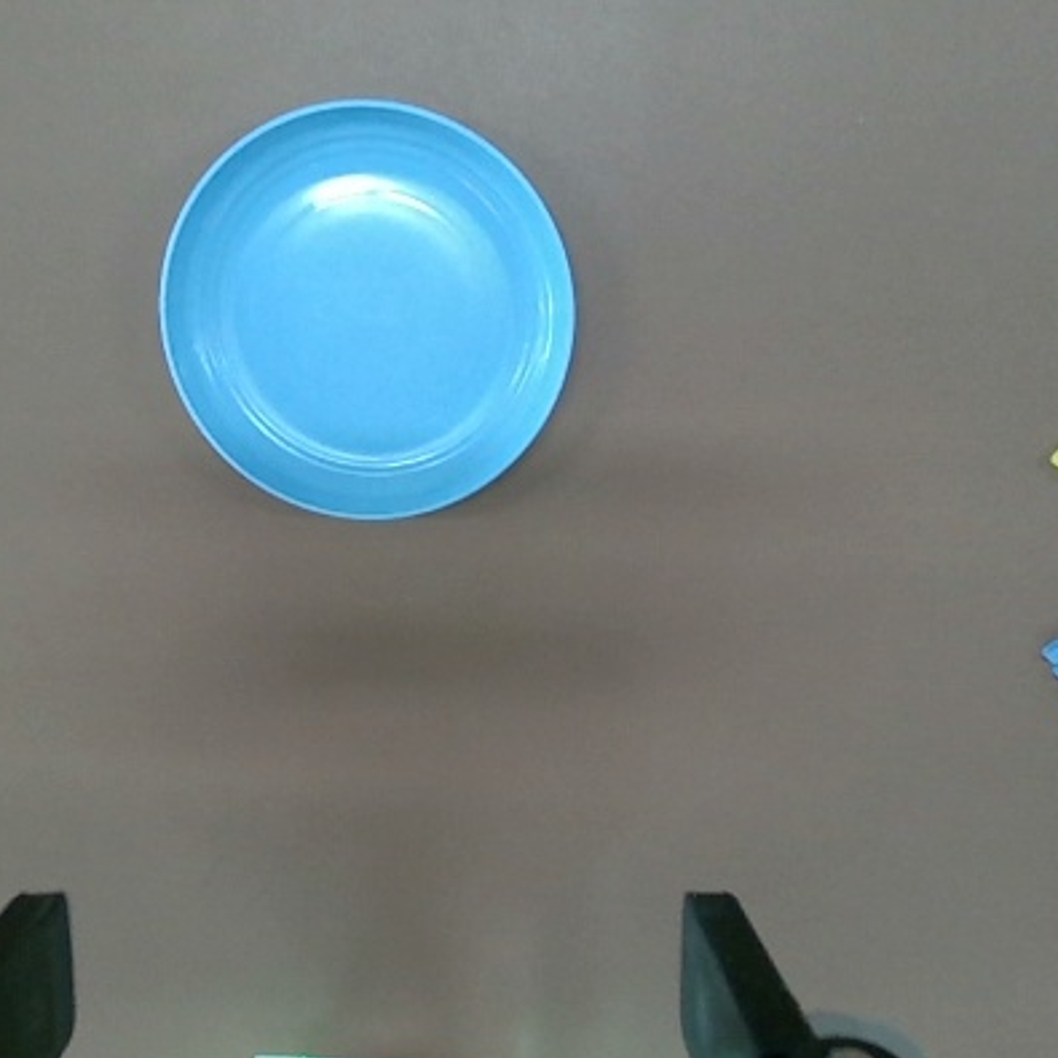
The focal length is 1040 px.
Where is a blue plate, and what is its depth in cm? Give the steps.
Location: (368, 285)
Edge pixels: (366, 103), (366, 518)
Size in pixels = 518 - 103 = 415 px
Physical size ≈ 19.5 cm
Depth = focal length × physical size / size in pixels = 1040 × 19.5 / 415 = 48.9 cm
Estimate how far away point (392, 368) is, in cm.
51.7
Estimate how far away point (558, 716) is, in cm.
57.3
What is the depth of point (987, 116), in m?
0.483
